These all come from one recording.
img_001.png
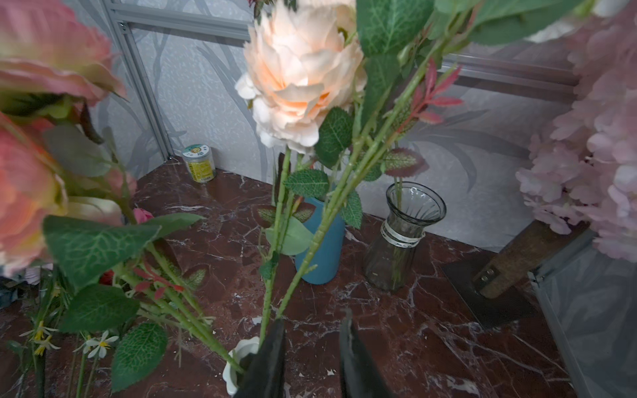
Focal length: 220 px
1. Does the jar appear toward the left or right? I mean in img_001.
Left
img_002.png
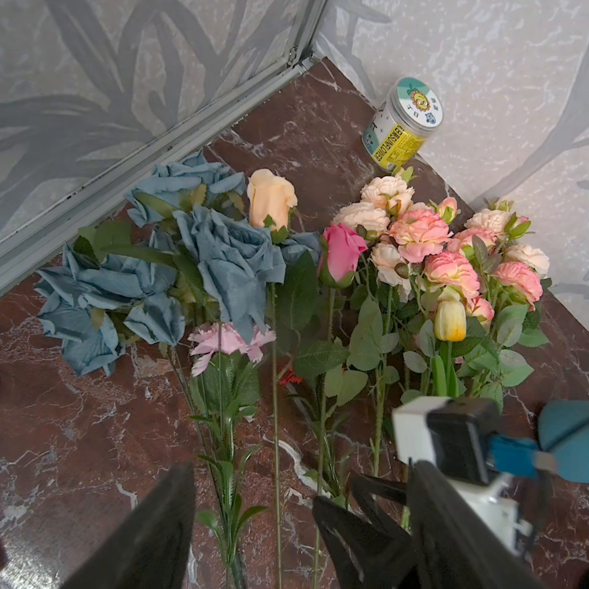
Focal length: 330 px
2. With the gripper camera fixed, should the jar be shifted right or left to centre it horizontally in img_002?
Left
